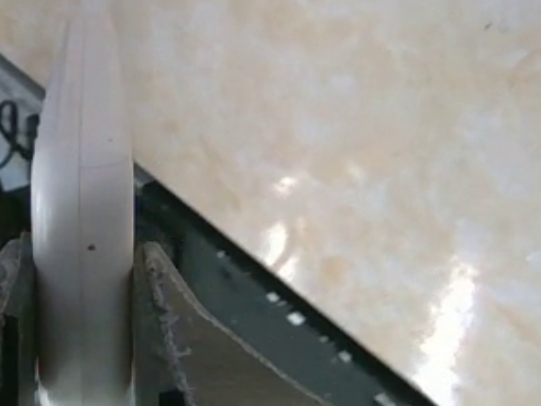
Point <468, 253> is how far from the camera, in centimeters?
Roughly 34.5 cm.

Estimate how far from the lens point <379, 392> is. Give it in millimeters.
Approximately 413 mm.

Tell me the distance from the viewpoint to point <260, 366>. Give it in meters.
Close to 0.090 m.

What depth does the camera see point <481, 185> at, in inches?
I'd say 12.9 in.

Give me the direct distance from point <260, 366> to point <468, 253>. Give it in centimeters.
Around 26.8 cm.

